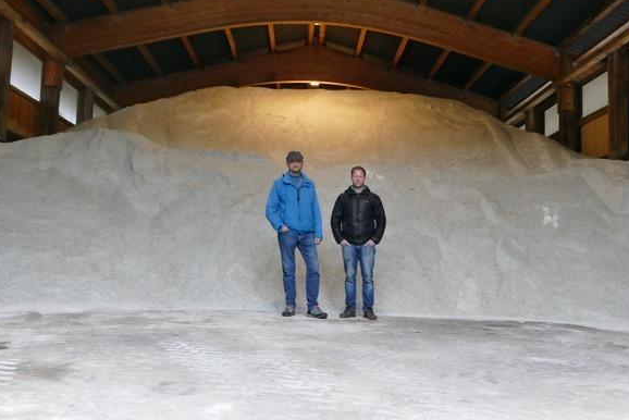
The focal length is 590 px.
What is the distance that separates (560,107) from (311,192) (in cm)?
899

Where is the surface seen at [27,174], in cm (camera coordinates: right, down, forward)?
(-411, -51, 847)

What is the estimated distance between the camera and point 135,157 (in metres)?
9.31

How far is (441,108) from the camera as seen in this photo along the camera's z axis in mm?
12693

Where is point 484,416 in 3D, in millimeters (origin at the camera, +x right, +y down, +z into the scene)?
(581, 704, 2019)

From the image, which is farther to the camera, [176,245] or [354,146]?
[354,146]

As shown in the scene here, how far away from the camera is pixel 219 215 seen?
7855 millimetres

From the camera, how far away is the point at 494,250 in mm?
7026

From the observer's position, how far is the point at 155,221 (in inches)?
305

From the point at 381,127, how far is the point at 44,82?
6777mm

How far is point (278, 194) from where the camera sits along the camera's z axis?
5.52 metres

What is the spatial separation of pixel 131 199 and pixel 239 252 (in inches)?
86.7

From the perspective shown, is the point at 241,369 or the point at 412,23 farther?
the point at 412,23

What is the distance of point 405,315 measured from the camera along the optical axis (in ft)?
18.7

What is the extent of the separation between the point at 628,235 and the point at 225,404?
6582mm

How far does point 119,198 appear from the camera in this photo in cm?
823

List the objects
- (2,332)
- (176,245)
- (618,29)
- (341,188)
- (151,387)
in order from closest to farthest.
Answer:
(151,387) → (2,332) → (176,245) → (341,188) → (618,29)

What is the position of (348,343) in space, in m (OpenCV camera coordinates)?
(0.21, 0.81, 3.59)

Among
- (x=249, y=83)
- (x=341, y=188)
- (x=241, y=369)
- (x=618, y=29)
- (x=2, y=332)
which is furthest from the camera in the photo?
(x=249, y=83)

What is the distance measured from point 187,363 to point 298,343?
93 centimetres

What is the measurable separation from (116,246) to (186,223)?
991 millimetres

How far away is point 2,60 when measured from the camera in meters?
10.1

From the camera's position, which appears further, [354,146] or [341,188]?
[354,146]
